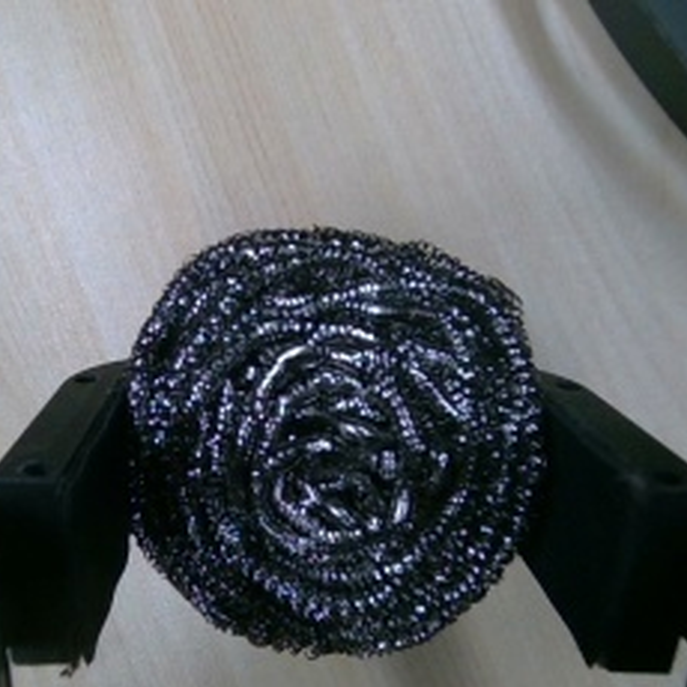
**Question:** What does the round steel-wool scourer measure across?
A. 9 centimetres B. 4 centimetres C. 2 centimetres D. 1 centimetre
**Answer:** B

